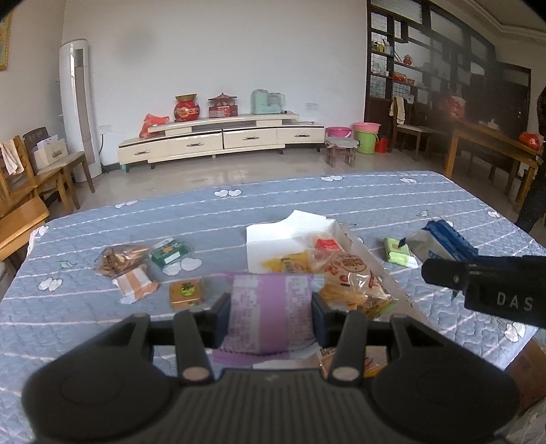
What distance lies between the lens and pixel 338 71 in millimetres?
2456

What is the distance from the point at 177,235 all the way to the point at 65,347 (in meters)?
0.288

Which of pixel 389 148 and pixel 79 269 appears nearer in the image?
pixel 79 269

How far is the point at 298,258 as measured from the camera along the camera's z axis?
0.335 meters

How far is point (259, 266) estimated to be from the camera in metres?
0.382

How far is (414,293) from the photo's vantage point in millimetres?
327

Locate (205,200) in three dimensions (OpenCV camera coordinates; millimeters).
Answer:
(-152, -95, 577)

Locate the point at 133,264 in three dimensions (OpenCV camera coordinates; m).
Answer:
(-0.208, 0.034, 0.347)

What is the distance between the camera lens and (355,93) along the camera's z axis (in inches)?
103.83

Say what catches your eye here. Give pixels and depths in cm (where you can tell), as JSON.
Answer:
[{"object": "white cardboard box", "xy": [273, 245], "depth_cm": 42.8}, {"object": "blue packet", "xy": [447, 239]}, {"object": "small orange box", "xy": [187, 293], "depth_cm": 32.0}, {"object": "dark green packet", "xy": [169, 252], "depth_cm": 38.1}, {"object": "orange-white packet", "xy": [135, 285], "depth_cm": 32.1}, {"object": "purple snack packet", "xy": [269, 307], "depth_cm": 12.5}]

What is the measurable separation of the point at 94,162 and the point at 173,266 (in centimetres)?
265.3

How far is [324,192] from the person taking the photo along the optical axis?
0.615 meters

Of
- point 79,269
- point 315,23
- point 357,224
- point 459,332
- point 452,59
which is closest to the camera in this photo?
point 459,332

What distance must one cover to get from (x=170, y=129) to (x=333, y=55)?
2.019 meters

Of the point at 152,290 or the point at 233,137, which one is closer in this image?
the point at 152,290

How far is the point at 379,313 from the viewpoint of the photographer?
10.54 inches

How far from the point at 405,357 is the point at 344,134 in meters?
2.948

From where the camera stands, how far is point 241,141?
96.89 inches
